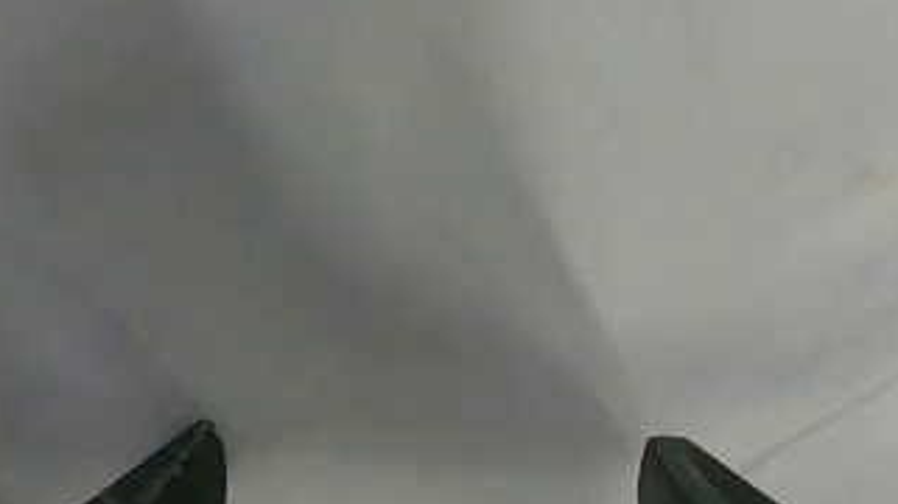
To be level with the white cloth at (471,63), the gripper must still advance 3.1 centimeters.
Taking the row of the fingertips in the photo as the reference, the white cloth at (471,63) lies above it.
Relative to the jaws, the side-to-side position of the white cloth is 0.4 centimeters right.
